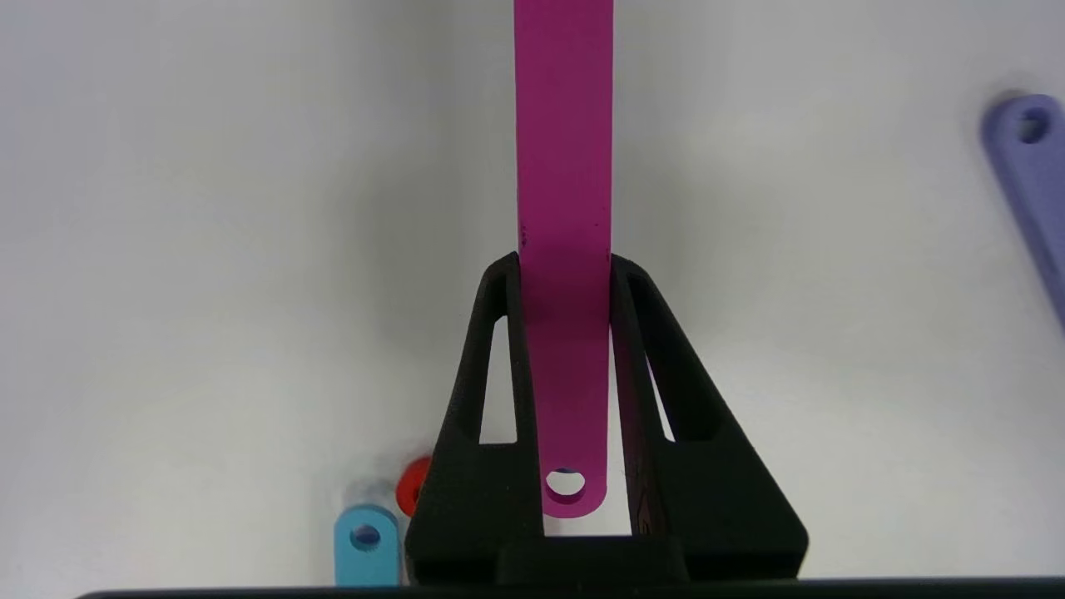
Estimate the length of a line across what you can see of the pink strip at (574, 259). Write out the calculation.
Physical size ≈ 2.0 cm
Edge pixels: (519, 259), (611, 259)
Size in the image = 611 - 519 = 92 px
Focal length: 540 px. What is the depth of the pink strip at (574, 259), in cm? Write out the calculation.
Distance from the camera = focal length · physical size / size in the image = 540 · 2.0 / 92 = 11.7 cm
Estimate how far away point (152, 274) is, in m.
0.167
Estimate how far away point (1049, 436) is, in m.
0.174
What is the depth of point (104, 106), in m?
0.159
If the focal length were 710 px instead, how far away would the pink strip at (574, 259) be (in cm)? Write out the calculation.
Distance from the camera = focal length · physical size / size in the image = 710 · 2.0 / 92 = 15.4 cm
